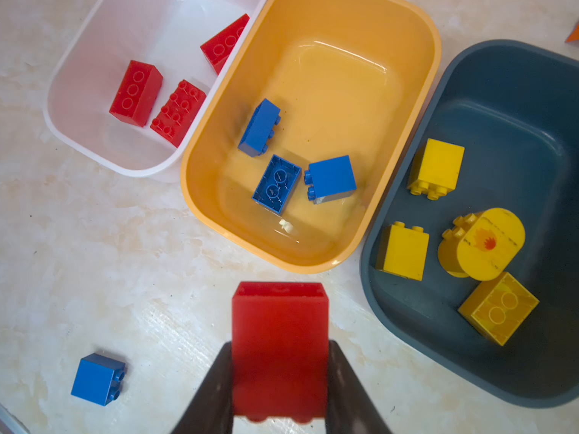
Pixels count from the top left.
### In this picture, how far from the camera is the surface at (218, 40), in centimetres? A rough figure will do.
28 cm

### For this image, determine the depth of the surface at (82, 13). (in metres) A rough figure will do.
0.33 m

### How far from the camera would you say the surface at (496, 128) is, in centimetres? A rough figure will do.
27 cm

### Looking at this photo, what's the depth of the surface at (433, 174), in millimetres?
232 mm

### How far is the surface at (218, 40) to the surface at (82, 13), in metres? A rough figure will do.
0.22 m

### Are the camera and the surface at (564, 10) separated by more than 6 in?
Yes

